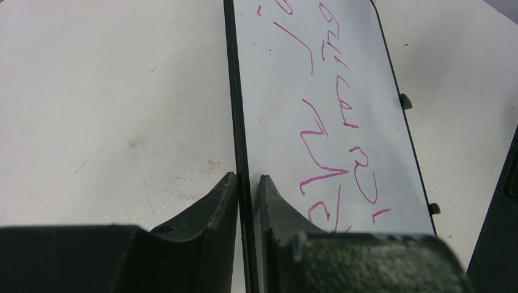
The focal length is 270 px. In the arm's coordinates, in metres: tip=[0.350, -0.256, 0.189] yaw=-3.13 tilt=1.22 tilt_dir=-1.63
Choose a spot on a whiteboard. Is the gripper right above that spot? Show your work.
Whiteboard: at (328, 135)
Going straight down, the gripper lands at: (248, 179)
Error right in the picture ≈ 0.070 m
Error up in the picture ≈ 0.047 m
Picture right, in the arm's axes = (cos(yaw), sin(yaw)) = (cos(-3.13), sin(-3.13)) = (-1.000, -0.012)
Picture up, in the arm's axes = (-sin(yaw), cos(yaw)) = (0.012, -1.000)
Move = error right × picture right + error up × picture up = 0.070 × (-1.000, -0.012) + 0.047 × (0.012, -1.000) = (-0.069, -0.048) m
New position = tip + move = (0.350, -0.256) + (-0.069, -0.048) = (0.281, -0.304) m
Distance to move = √((-0.069)² + (-0.048)²) = 0.084 m
Lined up (within 0.02 m)? 0.084 ≥ 0.02, so no
